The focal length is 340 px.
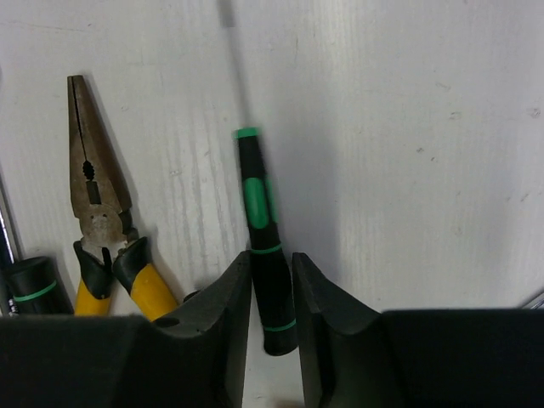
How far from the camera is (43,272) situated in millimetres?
149

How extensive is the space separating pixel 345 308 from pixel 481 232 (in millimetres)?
93

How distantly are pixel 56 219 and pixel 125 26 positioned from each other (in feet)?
0.29

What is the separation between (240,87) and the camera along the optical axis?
131mm

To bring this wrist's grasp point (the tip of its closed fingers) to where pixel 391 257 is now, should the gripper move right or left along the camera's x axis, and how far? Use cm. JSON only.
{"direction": "right", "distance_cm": 5.3}

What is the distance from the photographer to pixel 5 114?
0.14 meters

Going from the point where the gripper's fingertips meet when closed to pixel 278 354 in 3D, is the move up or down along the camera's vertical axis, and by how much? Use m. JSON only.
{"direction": "down", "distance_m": 0.045}

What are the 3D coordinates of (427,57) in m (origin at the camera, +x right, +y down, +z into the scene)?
(0.057, -0.056, 0.124)

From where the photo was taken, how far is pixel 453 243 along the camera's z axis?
144 mm

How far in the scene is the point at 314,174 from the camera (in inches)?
5.45

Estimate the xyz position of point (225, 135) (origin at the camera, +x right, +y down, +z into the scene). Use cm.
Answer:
(-2.1, -2.9, 13.6)

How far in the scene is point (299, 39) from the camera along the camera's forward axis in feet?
0.41

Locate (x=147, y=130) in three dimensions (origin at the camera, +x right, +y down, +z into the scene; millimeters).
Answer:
(-53, -31, 137)

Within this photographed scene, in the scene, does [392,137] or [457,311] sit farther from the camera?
[392,137]

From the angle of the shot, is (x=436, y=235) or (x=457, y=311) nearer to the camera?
(x=457, y=311)

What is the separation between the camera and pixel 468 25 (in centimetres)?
12.1

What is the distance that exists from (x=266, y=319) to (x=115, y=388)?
122 mm

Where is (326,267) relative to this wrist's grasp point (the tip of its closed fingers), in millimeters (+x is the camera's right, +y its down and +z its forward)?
(25, 4, 1)

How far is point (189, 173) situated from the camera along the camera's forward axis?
14.1 centimetres

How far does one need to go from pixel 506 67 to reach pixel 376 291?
104 mm

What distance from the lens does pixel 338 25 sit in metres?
0.12

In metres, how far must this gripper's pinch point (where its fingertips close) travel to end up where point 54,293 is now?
0.10

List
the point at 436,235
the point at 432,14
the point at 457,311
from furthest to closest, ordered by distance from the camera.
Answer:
the point at 436,235 → the point at 432,14 → the point at 457,311

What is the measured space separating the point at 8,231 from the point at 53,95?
6.7cm

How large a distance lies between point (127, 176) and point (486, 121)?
5.82 inches

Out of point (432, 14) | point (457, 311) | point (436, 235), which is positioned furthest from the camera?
point (436, 235)

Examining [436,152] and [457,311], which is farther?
[436,152]
